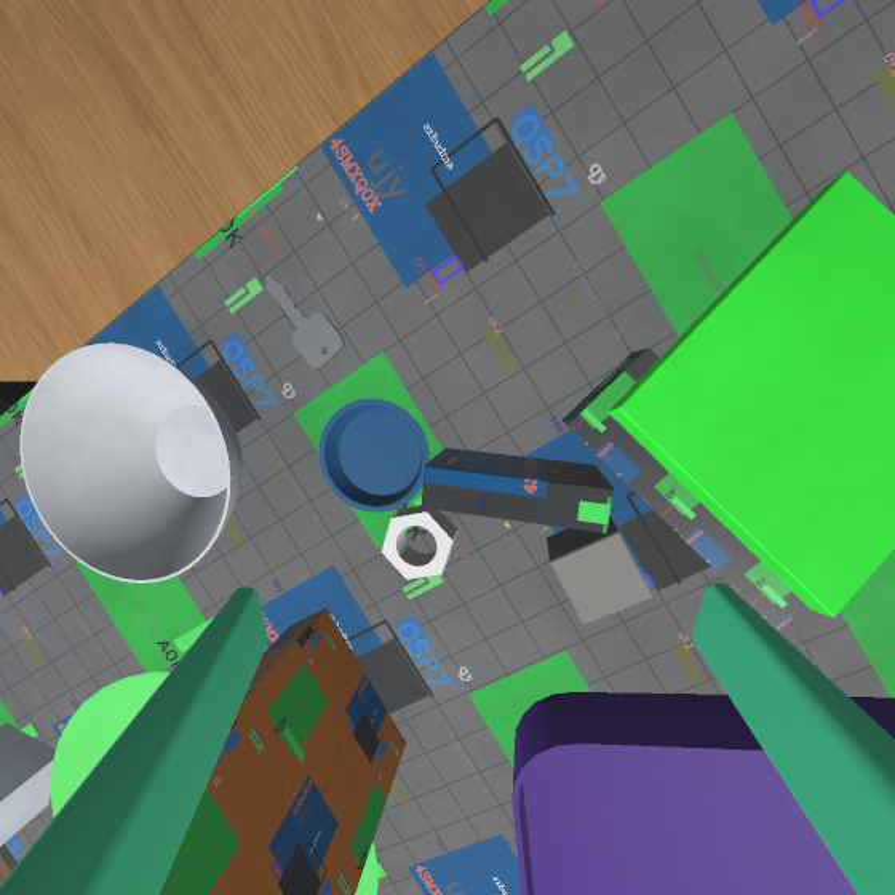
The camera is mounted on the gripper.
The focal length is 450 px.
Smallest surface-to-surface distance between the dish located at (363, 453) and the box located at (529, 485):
0.006 m
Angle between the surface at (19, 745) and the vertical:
0°
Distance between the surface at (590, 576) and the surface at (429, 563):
0.076 m
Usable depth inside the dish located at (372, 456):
0.010 m
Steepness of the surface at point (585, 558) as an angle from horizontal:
1°
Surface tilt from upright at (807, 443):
73°
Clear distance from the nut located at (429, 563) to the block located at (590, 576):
0.045 m
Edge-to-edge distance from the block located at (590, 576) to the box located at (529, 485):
0.008 m
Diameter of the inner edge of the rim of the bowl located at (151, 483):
0.107 m
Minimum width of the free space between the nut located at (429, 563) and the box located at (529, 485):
0.012 m
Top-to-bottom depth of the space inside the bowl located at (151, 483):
0.047 m
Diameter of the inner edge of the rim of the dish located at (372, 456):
0.051 m
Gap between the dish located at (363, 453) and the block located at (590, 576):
0.066 m
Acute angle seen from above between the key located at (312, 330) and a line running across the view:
51°
